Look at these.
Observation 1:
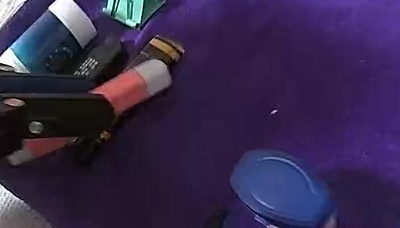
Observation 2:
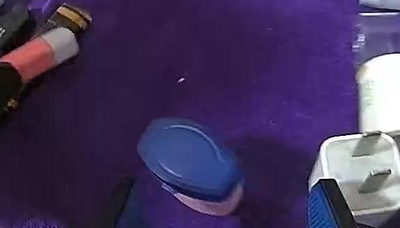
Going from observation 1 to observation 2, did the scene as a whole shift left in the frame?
yes
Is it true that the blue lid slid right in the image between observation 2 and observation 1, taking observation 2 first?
yes
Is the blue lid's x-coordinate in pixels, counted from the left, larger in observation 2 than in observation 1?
no
